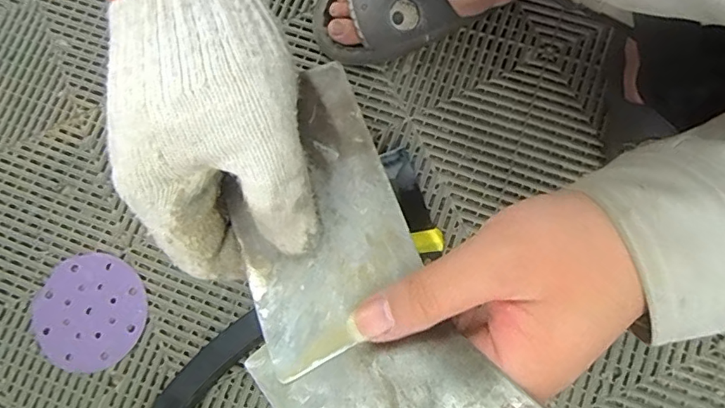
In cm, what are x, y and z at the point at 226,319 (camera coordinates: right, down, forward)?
(-16.6, 14.1, 61.0)

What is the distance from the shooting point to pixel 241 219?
22.9cm

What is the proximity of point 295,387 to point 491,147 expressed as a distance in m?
0.484

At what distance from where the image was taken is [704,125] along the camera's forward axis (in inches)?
9.40

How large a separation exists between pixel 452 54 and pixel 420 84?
5.8 centimetres

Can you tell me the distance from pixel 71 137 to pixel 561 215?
0.667 m

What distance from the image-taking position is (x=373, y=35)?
61.8 cm

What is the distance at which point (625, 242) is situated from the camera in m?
0.187

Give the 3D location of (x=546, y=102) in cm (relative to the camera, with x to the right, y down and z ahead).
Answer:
(23.0, -12.7, 62.5)

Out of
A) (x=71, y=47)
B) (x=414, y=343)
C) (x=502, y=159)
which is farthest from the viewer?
(x=71, y=47)

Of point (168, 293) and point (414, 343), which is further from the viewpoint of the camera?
point (168, 293)

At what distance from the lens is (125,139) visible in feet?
0.628

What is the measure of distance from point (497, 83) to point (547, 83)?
6.0cm

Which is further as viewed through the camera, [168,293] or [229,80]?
[168,293]

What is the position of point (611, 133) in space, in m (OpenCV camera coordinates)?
(0.297, -0.084, 0.598)

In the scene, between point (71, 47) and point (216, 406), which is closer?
point (216, 406)

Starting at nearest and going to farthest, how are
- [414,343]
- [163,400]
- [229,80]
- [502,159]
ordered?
[229,80], [414,343], [163,400], [502,159]

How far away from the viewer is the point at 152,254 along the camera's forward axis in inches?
24.83

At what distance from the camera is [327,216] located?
0.230 meters

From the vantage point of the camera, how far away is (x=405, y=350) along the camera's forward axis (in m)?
0.204

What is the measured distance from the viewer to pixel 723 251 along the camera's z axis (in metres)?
0.186

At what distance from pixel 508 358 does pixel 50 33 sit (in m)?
0.759

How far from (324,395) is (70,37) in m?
0.698
